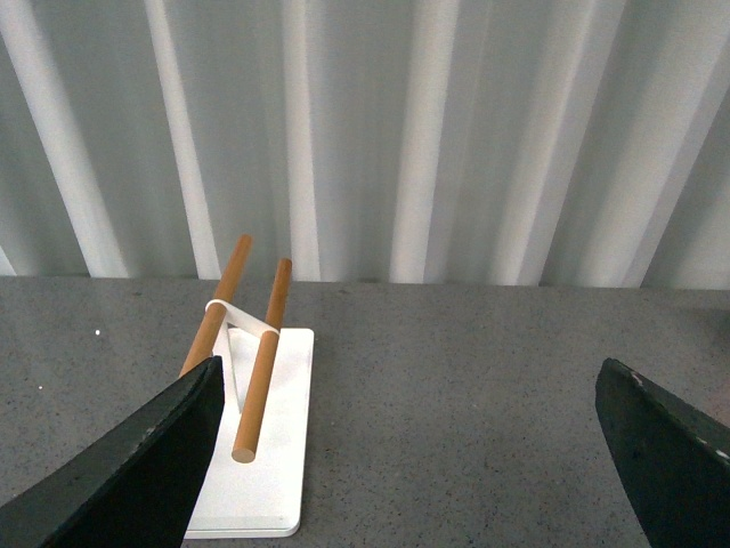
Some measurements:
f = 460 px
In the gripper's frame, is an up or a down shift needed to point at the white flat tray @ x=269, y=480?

down

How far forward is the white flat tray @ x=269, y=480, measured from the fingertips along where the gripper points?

174 millimeters

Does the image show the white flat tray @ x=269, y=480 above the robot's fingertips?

no

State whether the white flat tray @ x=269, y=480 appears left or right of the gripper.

left

